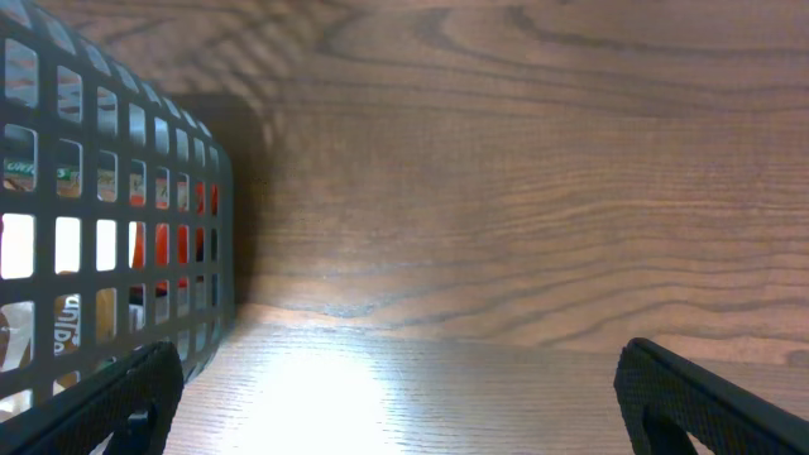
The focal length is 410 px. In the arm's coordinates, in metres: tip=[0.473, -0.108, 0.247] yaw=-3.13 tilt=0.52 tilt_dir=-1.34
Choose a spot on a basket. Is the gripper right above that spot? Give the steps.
Basket: pixel (116, 191)
Where the gripper would land: (438, 289)
Gap right in the picture: about -0.165 m
Gap up in the picture: about 0.061 m
Picture right, in the arm's axes = (cos(yaw), sin(yaw)) = (cos(-3.13), sin(-3.13)) = (-1.000, -0.012)
Picture up, in the arm's axes = (-sin(yaw), cos(yaw)) = (0.012, -1.000)
Move = gap right * picture right + gap up * picture up = -0.165 * (-1.000, -0.012) + 0.061 * (0.012, -1.000) = (0.166, -0.059) m
Goal = tip + move = (0.473, -0.108) + (0.166, -0.059) = (0.639, -0.167) m
Distance to move = sqrt(0.166^2 + (-0.059)^2) = 0.176 m
Lined up (within 0.02 m)? 0.176 >= 0.02, so no
